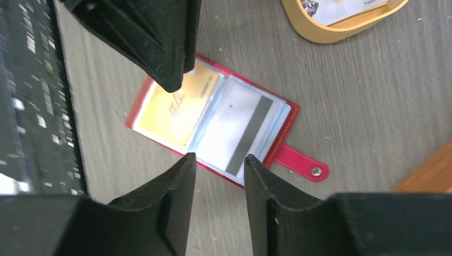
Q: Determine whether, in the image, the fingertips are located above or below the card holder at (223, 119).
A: below
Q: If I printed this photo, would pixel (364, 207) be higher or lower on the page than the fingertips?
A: lower
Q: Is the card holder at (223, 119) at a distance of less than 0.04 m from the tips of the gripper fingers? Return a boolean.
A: false
